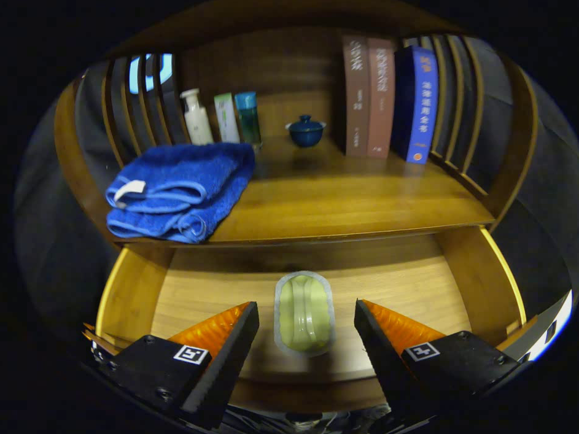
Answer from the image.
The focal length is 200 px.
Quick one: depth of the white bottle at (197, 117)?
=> approx. 0.305 m
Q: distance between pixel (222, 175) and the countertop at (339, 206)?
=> approx. 0.133 m
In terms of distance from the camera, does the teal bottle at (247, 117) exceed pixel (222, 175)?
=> yep
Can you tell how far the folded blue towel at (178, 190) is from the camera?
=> approx. 0.190 m
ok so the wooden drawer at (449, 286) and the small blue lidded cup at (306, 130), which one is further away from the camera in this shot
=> the small blue lidded cup
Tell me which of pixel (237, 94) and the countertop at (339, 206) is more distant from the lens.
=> pixel (237, 94)
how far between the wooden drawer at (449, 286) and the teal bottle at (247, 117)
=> approx. 0.459 m
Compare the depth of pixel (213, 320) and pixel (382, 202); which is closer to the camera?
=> pixel (213, 320)
